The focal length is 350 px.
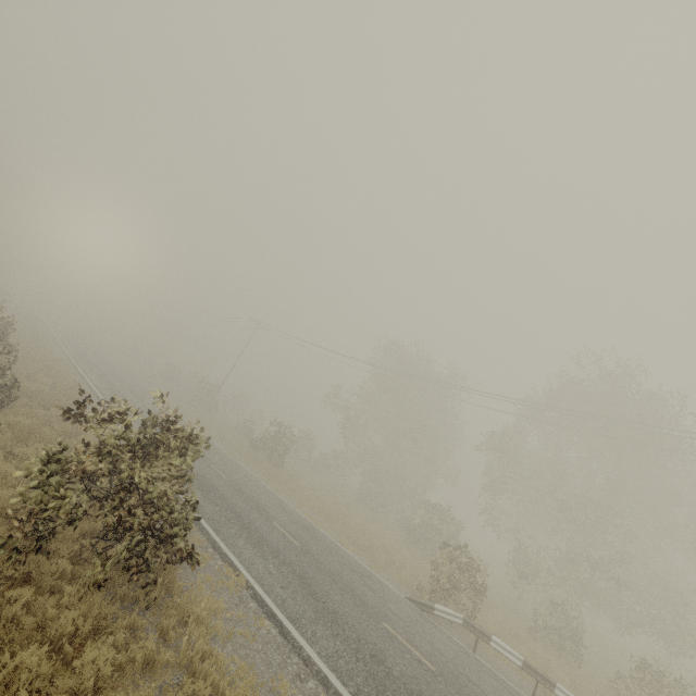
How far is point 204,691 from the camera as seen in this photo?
201 inches

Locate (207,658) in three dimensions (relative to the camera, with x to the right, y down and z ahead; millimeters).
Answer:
(-2613, 5761, 6457)

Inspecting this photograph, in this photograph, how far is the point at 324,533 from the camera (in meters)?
16.9

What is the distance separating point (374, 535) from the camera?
68.4 ft

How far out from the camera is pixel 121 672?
5.43 metres

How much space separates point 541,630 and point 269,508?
1402 centimetres

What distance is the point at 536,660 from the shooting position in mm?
12992

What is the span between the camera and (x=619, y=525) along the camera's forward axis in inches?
810

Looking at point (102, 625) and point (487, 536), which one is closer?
point (102, 625)

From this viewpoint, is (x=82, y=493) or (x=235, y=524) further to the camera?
(x=235, y=524)

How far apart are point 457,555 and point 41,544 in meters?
14.4

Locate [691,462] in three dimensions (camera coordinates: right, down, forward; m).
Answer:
(20.57, 6.88, 20.86)

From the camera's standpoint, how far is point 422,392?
105ft

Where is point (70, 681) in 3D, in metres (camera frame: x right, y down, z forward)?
(-3.56, 4.28, 4.46)

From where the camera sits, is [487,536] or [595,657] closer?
[595,657]

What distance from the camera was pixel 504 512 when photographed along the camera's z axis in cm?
2641

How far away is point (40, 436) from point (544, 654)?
843 inches

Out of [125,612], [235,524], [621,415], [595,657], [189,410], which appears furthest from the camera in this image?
[189,410]

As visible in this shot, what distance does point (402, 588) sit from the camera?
1520 centimetres

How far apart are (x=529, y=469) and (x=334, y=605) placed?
19708 mm

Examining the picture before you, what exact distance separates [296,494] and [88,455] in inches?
690

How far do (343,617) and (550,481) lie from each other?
20.8 metres

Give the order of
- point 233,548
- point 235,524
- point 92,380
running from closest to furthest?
point 233,548
point 235,524
point 92,380
